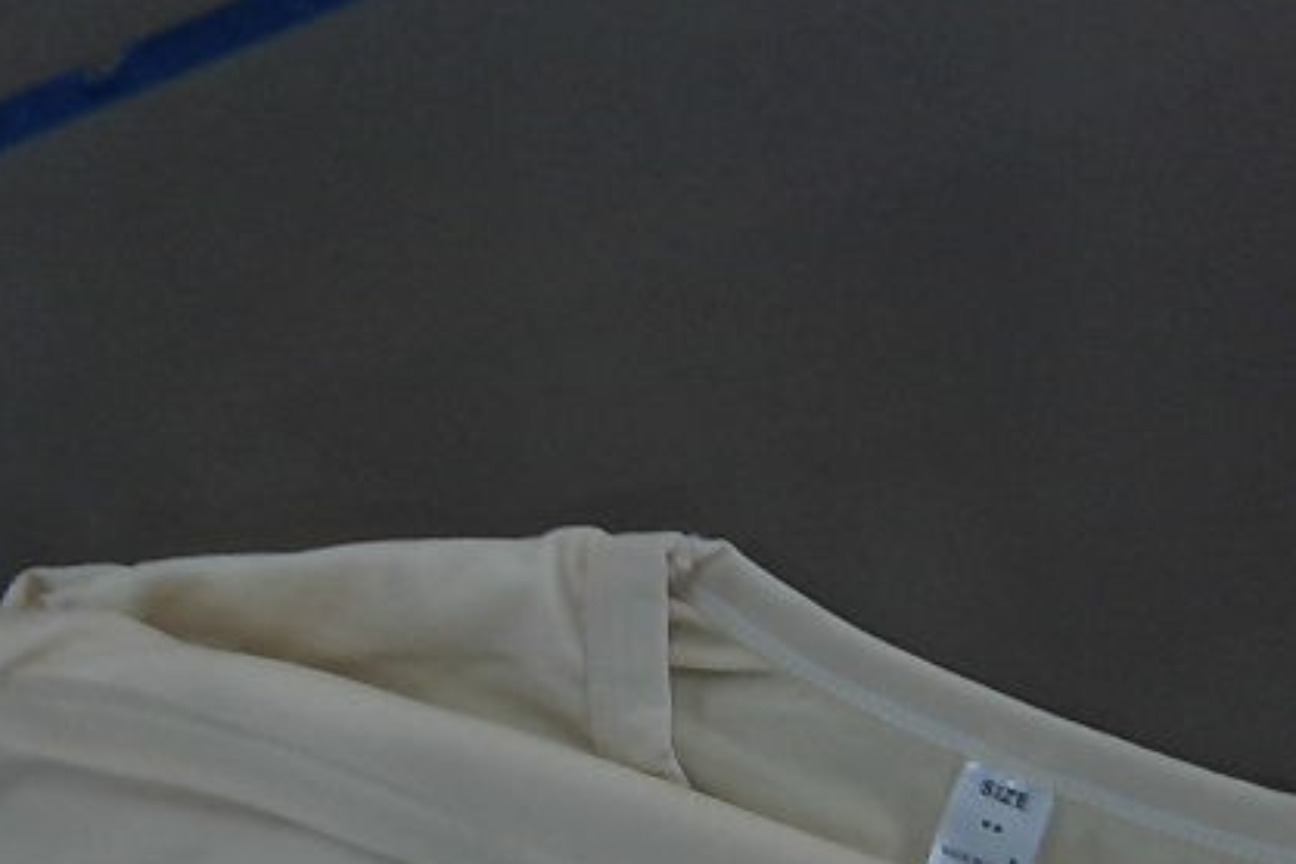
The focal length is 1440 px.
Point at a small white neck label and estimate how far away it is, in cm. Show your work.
Pixel: (983, 846)
Edge pixels: (943, 818), (1041, 850)
Span in the image = sqrt((1041 - 943)^2 + (850 - 818)^2) = 103 px
Actual span ≈ 2.1 cm
Distance from the camera = focal length * actual span / span in the image = 1440 * 2.1 / 103 = 29.4 cm
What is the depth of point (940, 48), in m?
0.294
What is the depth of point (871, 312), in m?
0.303
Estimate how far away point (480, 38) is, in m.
0.309
